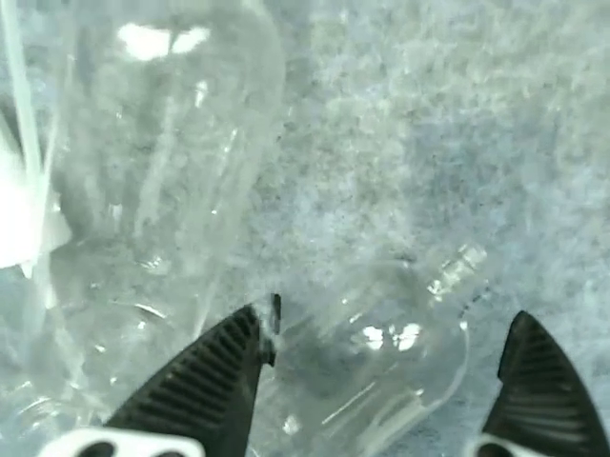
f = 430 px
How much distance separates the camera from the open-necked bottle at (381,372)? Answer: about 14.3 centimetres
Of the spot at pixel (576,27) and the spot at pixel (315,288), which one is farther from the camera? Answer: the spot at pixel (315,288)
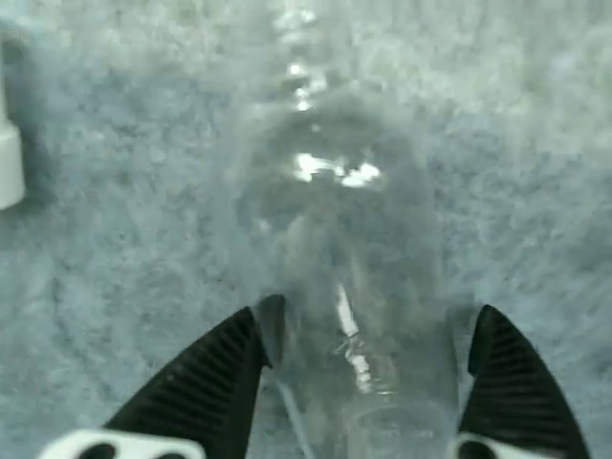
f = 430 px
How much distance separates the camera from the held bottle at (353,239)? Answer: about 10.8 centimetres
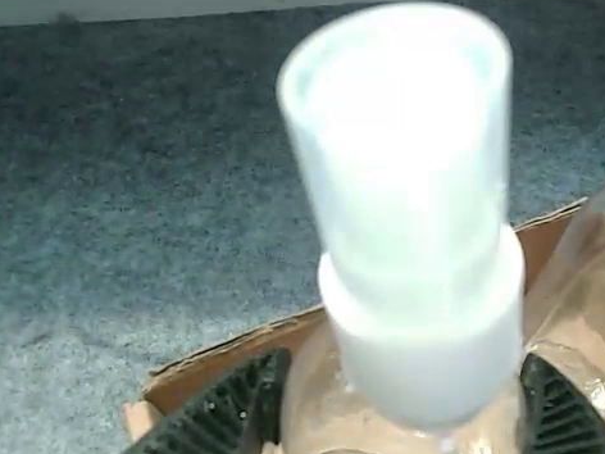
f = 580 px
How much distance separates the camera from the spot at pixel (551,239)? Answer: about 18.0 centimetres
